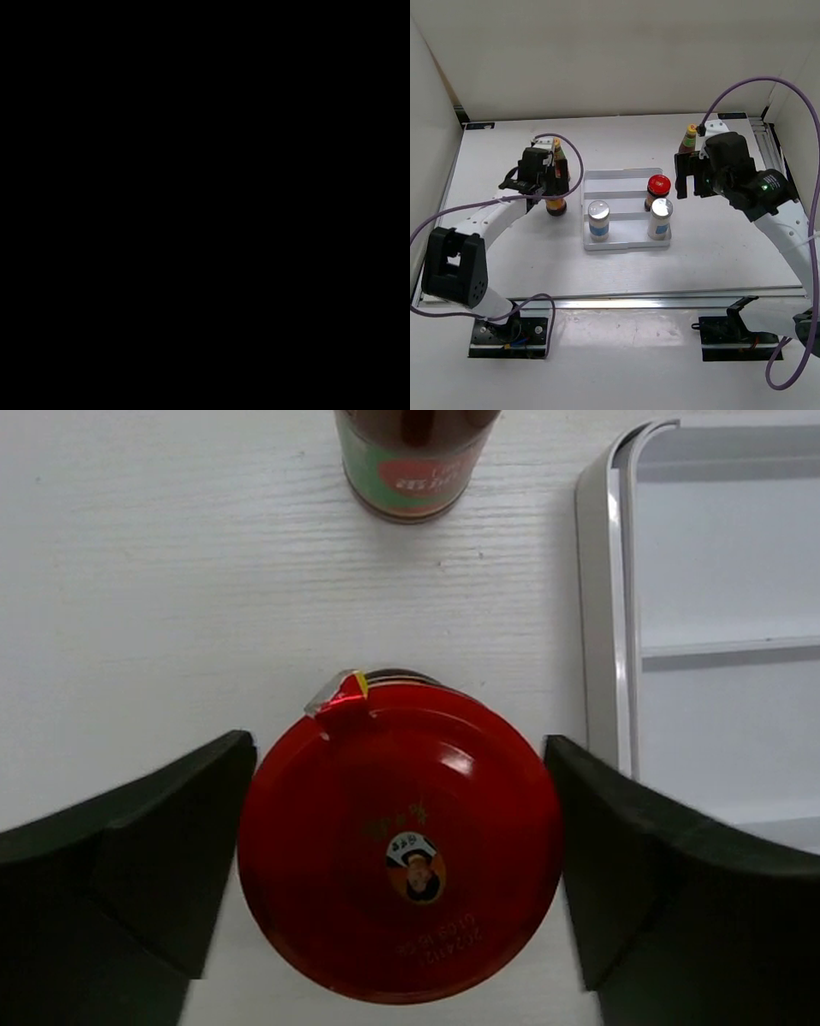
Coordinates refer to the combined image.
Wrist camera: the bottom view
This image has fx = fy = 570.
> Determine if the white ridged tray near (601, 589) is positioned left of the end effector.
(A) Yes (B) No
B
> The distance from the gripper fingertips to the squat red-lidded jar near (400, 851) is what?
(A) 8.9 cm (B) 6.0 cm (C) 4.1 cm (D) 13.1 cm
C
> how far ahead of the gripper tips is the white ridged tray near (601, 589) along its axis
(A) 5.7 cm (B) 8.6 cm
B
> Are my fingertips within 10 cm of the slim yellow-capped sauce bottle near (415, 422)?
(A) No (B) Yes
B
